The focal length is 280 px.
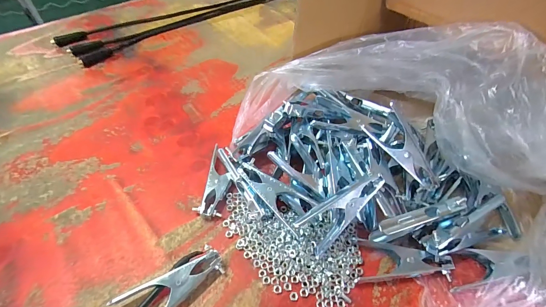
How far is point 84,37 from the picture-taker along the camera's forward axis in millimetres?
735

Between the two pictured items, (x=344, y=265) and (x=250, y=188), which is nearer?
(x=344, y=265)

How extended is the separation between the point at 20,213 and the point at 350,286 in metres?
0.503

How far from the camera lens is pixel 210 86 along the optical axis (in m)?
0.632

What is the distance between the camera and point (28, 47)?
0.715 meters

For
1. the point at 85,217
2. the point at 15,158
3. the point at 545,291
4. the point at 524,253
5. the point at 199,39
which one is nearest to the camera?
the point at 545,291

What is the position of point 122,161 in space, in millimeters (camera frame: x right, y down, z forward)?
(-269, 14, 499)

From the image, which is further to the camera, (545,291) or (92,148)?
(92,148)

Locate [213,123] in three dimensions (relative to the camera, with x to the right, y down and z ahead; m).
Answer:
(-0.119, -0.060, 0.560)

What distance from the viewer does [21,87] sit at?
618 mm

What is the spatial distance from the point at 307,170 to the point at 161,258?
249 millimetres

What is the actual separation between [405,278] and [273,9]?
794 millimetres

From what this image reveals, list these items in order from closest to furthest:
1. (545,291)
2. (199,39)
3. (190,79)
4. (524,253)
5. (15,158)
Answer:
(545,291)
(524,253)
(15,158)
(190,79)
(199,39)

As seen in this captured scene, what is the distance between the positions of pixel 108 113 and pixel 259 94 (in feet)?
1.065

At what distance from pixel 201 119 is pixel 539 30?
21.79 inches

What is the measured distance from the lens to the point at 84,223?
0.425 m

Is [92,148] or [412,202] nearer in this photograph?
[412,202]

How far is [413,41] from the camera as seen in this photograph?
43.0 centimetres

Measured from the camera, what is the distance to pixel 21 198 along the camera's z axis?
1.472ft

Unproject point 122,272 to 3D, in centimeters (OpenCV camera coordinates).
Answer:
(-20.4, 16.2, 38.0)

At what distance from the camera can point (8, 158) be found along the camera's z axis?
500mm

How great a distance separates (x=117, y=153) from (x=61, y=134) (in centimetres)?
12.9

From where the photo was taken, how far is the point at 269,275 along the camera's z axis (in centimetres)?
37.7
